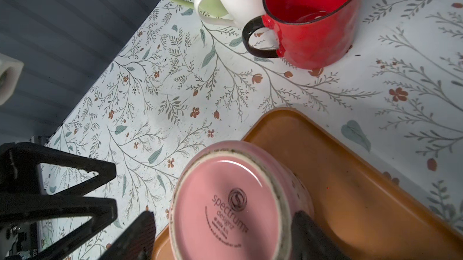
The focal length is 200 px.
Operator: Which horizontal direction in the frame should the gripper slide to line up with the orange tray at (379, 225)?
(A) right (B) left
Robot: A
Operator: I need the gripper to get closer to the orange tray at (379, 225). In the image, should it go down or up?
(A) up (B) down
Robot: B
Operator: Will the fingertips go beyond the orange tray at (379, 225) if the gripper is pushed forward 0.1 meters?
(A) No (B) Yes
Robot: B
